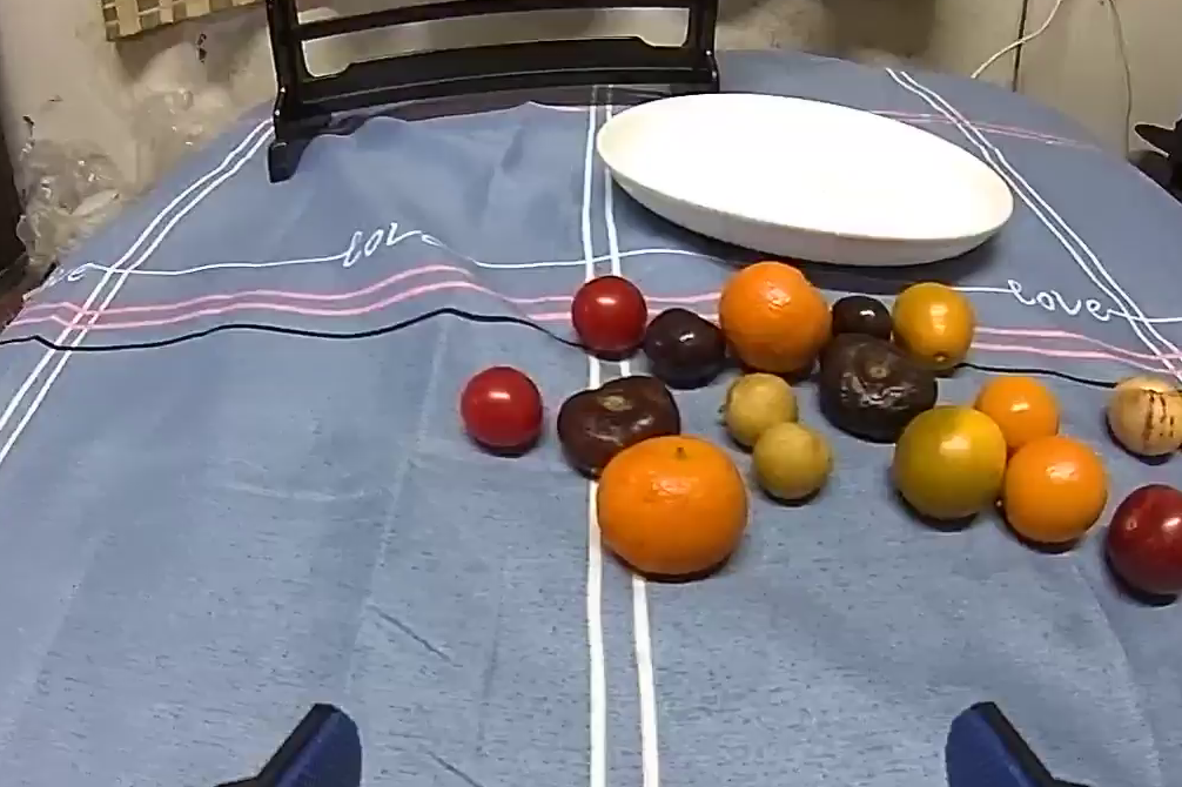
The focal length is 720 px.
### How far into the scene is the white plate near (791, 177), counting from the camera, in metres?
0.431 metres

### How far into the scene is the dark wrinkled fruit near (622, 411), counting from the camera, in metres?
0.242 metres

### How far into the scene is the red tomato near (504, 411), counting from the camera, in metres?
0.244 metres

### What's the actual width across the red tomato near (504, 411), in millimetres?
28 millimetres

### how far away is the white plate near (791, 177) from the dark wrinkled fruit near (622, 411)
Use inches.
11.1 inches

